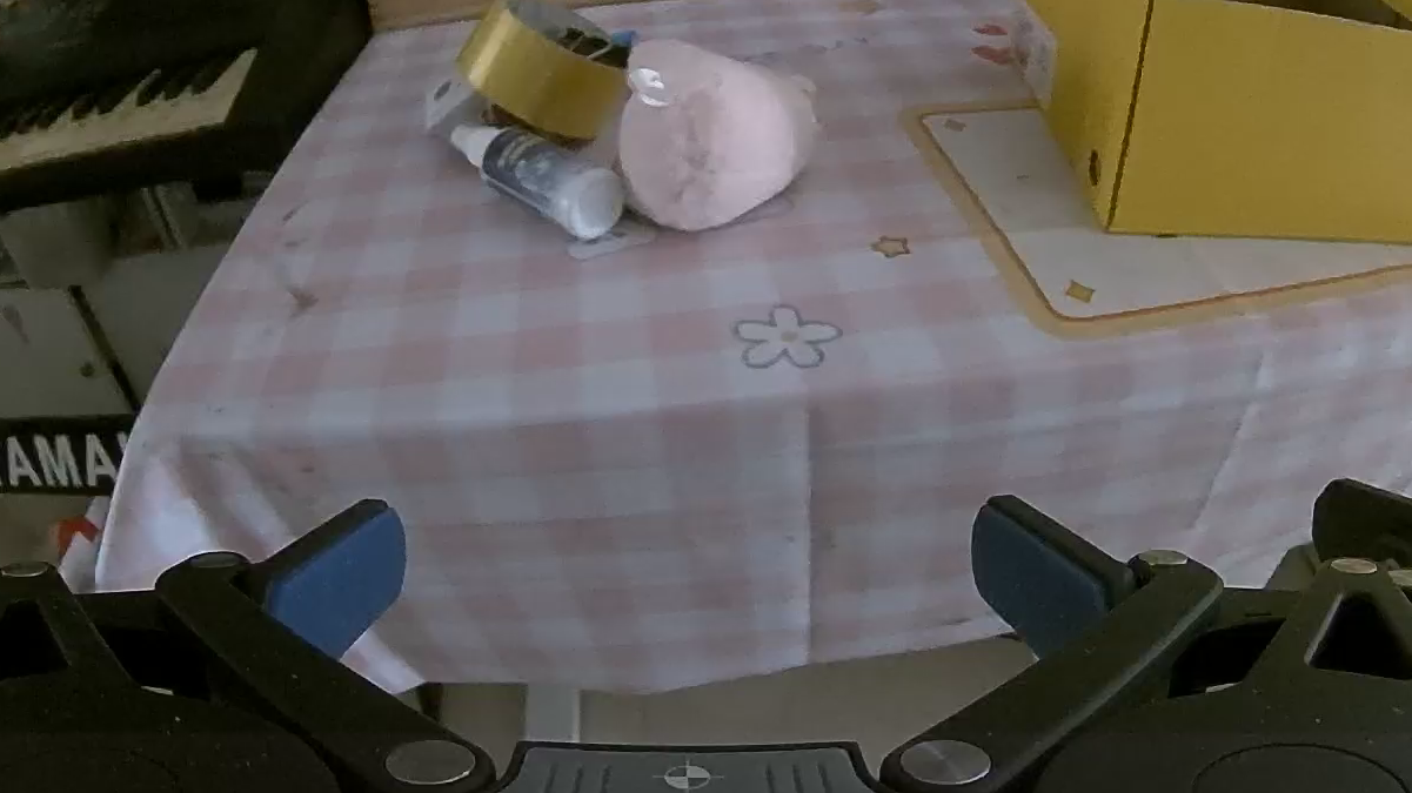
Can you estimate how wide the pink plush toy actually is?
(1) 8.0 centimetres
(2) 11.3 centimetres
-> (1)
What's the straight distance from the pink plush toy at <717, 132> over to the cardboard box at <1226, 79>?
(1) 32.7 centimetres
(2) 14.9 centimetres
(3) 48.4 centimetres
(4) 22.0 centimetres
-> (4)
